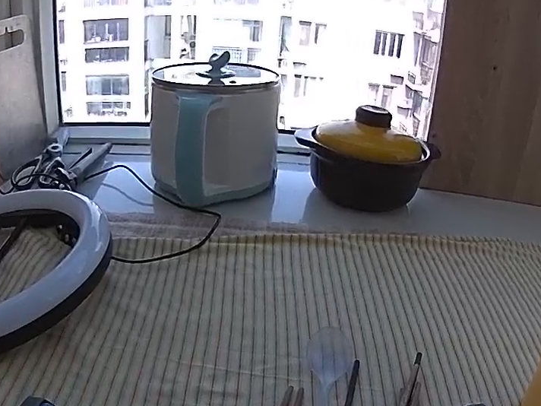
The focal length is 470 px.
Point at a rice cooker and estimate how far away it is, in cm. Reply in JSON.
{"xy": [212, 112], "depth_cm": 49.5}
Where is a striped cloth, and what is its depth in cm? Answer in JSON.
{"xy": [166, 376], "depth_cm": 34.1}
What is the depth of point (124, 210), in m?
0.554
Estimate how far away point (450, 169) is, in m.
0.659
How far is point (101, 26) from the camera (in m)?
0.663
